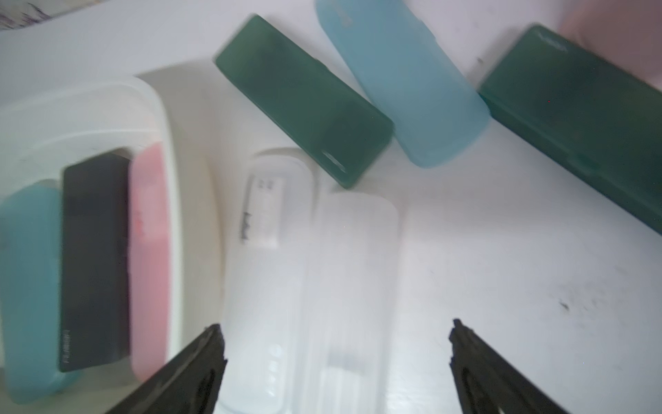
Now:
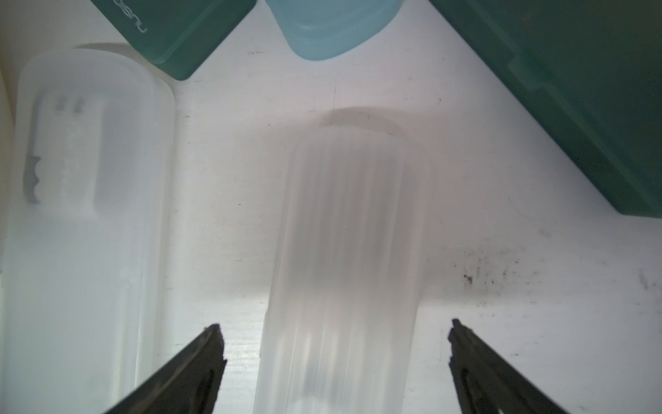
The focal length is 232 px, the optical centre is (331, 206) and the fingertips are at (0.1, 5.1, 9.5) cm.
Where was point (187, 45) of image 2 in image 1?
[359, 172]
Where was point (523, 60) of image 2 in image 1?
[575, 157]
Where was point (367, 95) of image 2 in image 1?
[467, 185]
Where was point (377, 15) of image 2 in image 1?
[472, 136]
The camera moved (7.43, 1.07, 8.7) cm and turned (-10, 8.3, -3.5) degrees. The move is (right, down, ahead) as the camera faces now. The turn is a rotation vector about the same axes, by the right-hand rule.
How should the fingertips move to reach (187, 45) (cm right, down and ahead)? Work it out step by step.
Same point in image 1: (359, 172)
Lens distortion: small
Corrected for the turn = (359, 172) rotated by (10, -8.3, 3.5) degrees = (329, 130)
Disparity in x = 329 - 187 = 142 px
Pixels from centre = 329 - 331 = -2 px
Depth = (focal length * move right - pixels from centre * move ahead) / disparity = (232 * 7.43 - (-2) * 8.7) / 142 = (1723.76 - (-17.4)) / 142 = 1741.16 / 142 = 12.3 cm
Right of the camera: about -7.7 cm
Down from the camera: about -8.0 cm
From the fingertips = (right, down, depth) - fingertips = (-7.7, -8.0, 12.3) - (0.1, 5.1, 9.5) = (-7.8, -13.1, 2.8) cm
Between the fingers? no
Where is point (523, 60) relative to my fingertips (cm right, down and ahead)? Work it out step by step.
Same point in image 1: (575, 157)
Lens distortion: small
Corrected for the turn = (575, 157) rotated by (10, -8.3, 3.5) degrees = (525, 135)
Disparity in y = 135 - 60 = 75 px
Pixels from centre = 135 - 206 = -71 px
Depth = (focal length * move down - pixels from centre * move ahead) / disparity = (232 * 1.07 - (-71) * 8.7) / 75 = (248.24 - (-617.7)) / 75 = 865.94 / 75 = 11.5 cm
Right of the camera: about 9.5 cm
Down from the camera: about -6.7 cm
From the fingertips = (right, down, depth) - fingertips = (9.5, -6.7, 11.5) - (0.1, 5.1, 9.5) = (9.4, -11.8, 2.0) cm
Between the fingers? no
